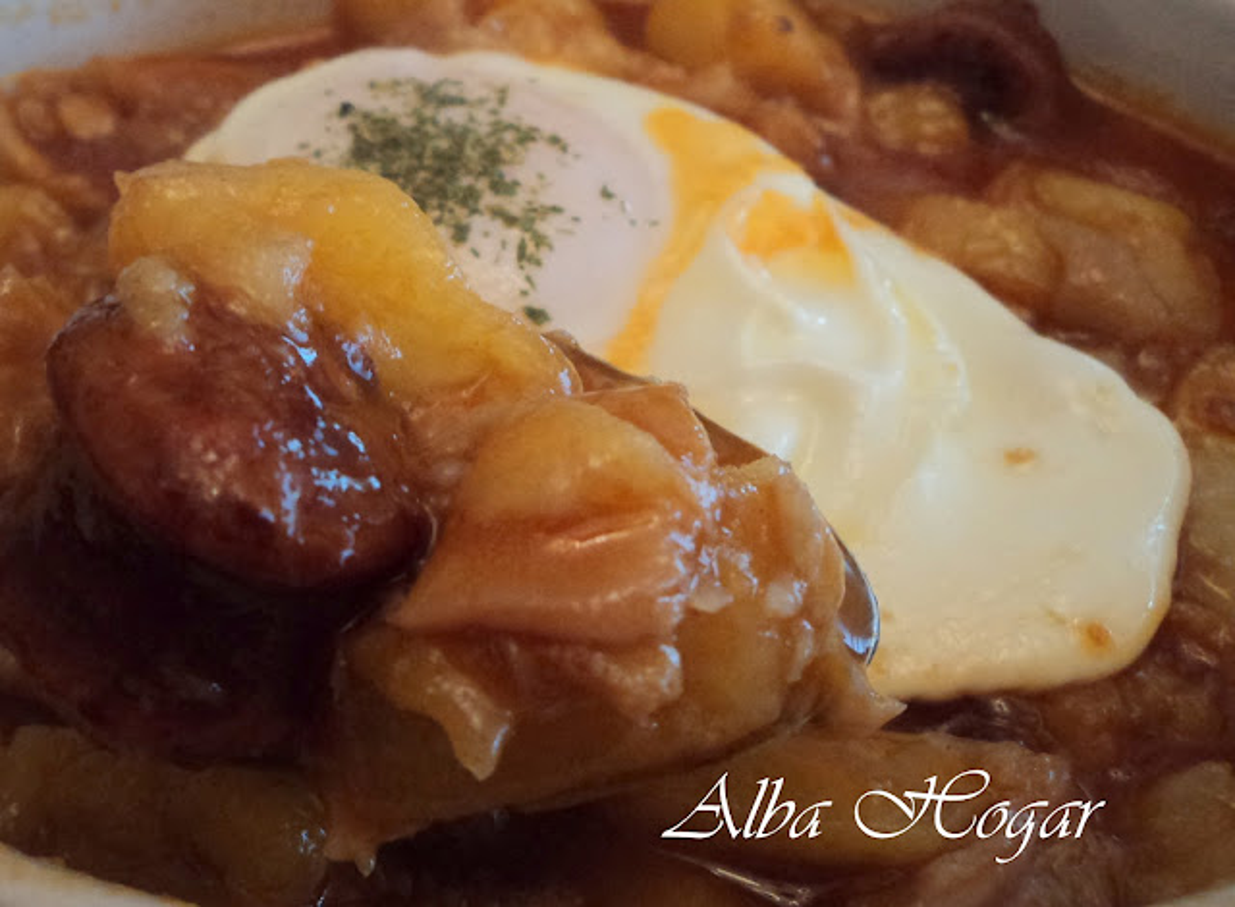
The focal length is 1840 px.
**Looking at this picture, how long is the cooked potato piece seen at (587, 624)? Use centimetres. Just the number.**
4

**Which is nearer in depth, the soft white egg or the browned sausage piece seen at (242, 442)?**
browned sausage piece

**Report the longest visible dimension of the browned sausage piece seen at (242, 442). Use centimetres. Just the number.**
3

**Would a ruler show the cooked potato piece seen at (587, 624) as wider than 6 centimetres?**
Nope

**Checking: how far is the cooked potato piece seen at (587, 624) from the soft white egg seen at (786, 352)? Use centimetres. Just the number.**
6

